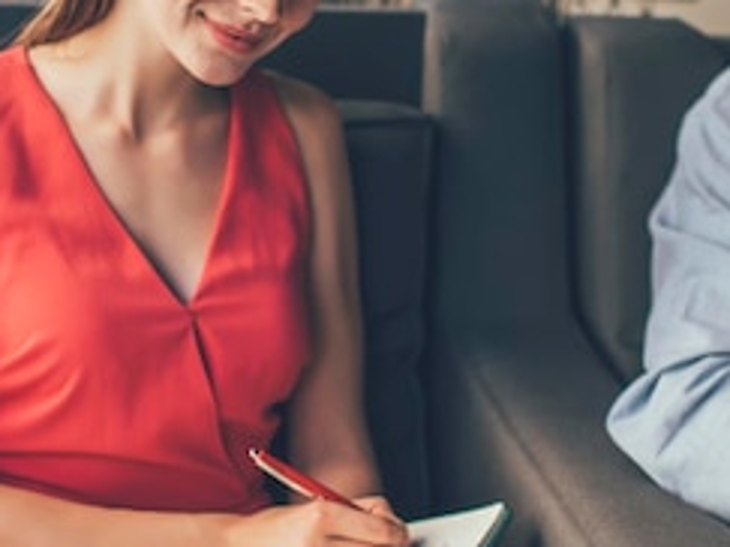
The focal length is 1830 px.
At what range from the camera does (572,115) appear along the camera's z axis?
77.1 inches

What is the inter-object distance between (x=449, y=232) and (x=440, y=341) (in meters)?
0.11

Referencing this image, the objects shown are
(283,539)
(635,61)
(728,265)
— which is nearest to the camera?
(283,539)

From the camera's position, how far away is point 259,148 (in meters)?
1.62

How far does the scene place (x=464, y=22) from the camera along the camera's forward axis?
1.92 metres

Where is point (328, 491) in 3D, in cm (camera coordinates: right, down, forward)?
(-3, 17, 143)

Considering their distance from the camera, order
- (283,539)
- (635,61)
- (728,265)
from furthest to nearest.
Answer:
(635,61) > (728,265) > (283,539)

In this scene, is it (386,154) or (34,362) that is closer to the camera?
(34,362)

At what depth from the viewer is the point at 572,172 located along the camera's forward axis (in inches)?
76.8

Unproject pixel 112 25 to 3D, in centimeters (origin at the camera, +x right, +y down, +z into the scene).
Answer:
(-21, -21, 158)

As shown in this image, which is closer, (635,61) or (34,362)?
(34,362)

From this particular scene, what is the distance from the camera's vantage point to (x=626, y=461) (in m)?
1.63

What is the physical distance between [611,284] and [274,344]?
0.49 metres

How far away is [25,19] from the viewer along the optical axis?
70.4 inches

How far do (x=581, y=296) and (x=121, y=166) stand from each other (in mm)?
603

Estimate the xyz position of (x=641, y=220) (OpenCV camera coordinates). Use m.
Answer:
(0.29, -0.05, 1.91)

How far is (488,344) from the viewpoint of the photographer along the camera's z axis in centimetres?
187

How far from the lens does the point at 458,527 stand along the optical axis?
1.45 metres

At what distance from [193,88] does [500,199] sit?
43cm

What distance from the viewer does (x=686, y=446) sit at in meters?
1.56

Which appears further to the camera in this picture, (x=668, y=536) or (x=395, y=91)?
(x=395, y=91)

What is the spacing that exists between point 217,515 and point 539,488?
31 centimetres

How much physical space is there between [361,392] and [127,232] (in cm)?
29
